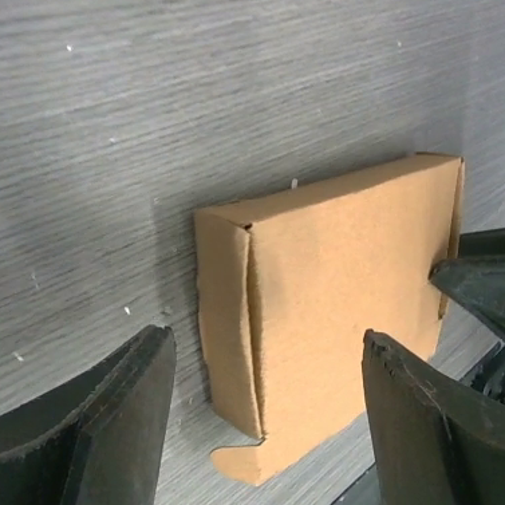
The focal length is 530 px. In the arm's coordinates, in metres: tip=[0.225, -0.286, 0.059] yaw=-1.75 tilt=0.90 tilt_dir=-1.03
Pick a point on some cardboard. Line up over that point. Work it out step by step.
Cardboard: at (311, 265)
Going straight down, the gripper lands at: (176, 293)
Offset right in the picture ~ 0.037 m
Offset up in the picture ~ 0.009 m
Picture right, in the arm's axes = (cos(yaw), sin(yaw)) = (cos(-1.75), sin(-1.75)) = (-0.178, -0.984)
Picture up, in the arm's axes = (-sin(yaw), cos(yaw)) = (0.984, -0.178)
Move = offset right * picture right + offset up * picture up = 0.037 * (-0.178, -0.984) + 0.009 * (0.984, -0.178) = (0.002, -0.038) m
Target = tip + move = (0.225, -0.286) + (0.002, -0.038) = (0.227, -0.324) m
Length of the move = sqrt(0.002**2 + (-0.038)**2) = 0.038 m
Lined up before moving (within 0.02 m)? 0.038 >= 0.02, so no
